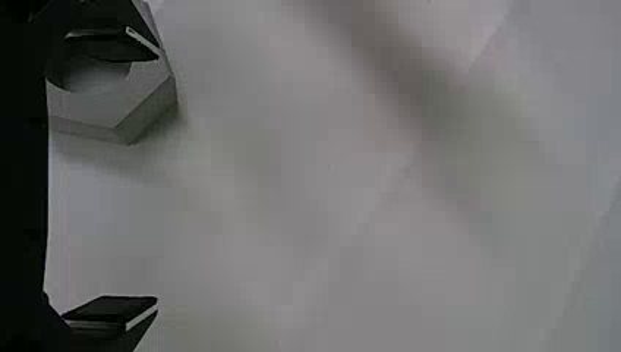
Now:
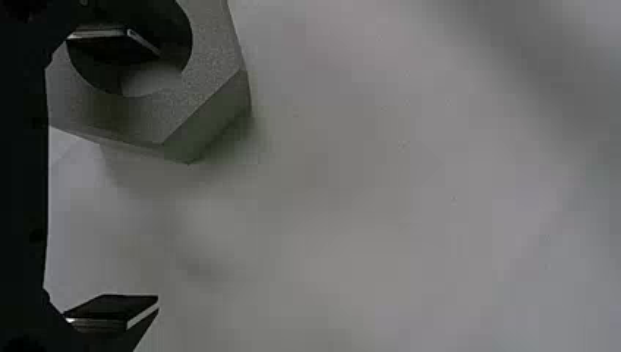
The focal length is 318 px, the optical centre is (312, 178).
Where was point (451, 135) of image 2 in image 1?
[327, 123]
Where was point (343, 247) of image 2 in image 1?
[252, 203]
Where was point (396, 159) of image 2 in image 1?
[288, 140]
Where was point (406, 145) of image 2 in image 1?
[295, 130]
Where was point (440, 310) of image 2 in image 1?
[321, 243]
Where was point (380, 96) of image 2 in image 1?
[276, 94]
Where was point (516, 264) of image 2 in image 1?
[372, 210]
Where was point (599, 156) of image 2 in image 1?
[426, 136]
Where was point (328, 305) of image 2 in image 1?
[243, 245]
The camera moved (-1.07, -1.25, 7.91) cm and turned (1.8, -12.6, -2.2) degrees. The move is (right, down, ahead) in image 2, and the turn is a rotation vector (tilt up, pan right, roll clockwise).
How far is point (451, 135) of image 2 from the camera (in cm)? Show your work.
Match in image 1: (327, 123)
Lens distortion: small
With the camera's turn undone = (327, 123) rotated by (-1.8, 12.6, 2.2) degrees = (401, 133)
Parallax in x = 401 - 451 = -50 px
Pixels from centre = 401 - 312 = 89 px
Depth = (focal length * move right - pixels from centre * move ahead) / parallax = (318 * (-1.07) - 89 * 7.91) / (-50) = (-340.26 - 703.99) / (-50) = -1044.25 / (-50) = 20.9 cm
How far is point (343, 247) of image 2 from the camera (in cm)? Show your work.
Match in image 1: (252, 203)
Lens distortion: small
With the camera's turn undone = (252, 203) rotated by (-1.8, 12.6, 2.2) degrees = (321, 212)
Parallax in y = 212 - 247 = -35 px
Pixels from centre = 212 - 178 = 34 px
Depth = (focal length * move down - pixels from centre * move ahead) / parallax = (318 * (-1.25) - 34 * 7.91) / (-35) = (-397.5 - 268.94) / (-35) = -666.44 / (-35) = 19.0 cm
